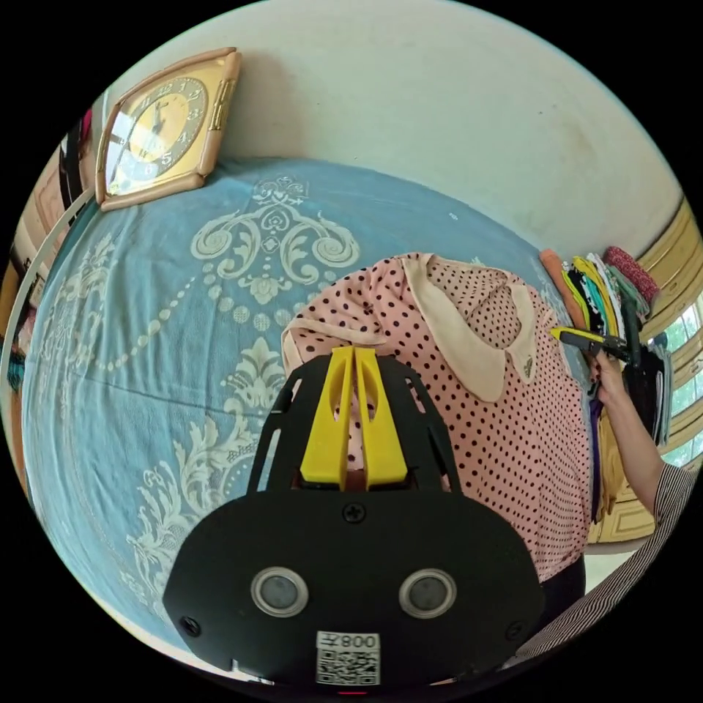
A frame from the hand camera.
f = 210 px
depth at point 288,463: 0.064 m
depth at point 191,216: 0.217 m
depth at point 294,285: 0.218 m
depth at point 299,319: 0.192 m
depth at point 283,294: 0.211 m
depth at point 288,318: 0.204 m
